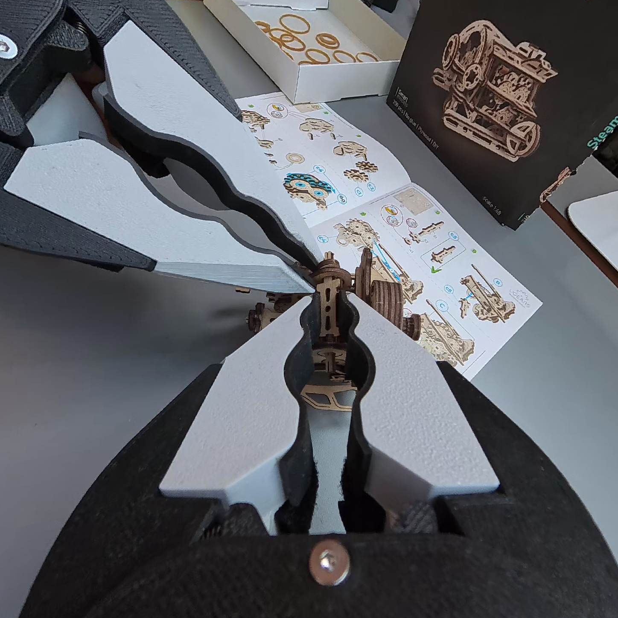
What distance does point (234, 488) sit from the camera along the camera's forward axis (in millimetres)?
64

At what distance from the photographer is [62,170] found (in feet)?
0.349

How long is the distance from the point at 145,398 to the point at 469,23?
1.165ft

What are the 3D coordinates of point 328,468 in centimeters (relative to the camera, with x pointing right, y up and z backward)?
(1.1, -8.1, -17.1)

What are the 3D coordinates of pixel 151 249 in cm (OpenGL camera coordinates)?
(-5.0, 1.9, -11.6)

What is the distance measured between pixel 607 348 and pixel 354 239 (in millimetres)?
218

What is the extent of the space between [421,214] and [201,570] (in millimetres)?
286

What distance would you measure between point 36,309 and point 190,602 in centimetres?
19.1

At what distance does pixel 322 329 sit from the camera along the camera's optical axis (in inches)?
5.53

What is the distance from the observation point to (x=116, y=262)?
0.112 meters

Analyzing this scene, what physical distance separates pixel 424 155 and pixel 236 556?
0.367m

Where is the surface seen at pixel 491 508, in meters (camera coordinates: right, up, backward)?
(0.033, -0.035, -0.057)

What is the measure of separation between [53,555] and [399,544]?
55 mm

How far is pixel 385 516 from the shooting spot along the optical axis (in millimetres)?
163

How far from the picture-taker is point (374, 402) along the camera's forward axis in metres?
0.080

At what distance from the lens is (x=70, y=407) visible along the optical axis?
0.546 ft

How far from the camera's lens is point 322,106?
1.131 feet

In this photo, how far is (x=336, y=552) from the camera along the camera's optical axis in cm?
5.0
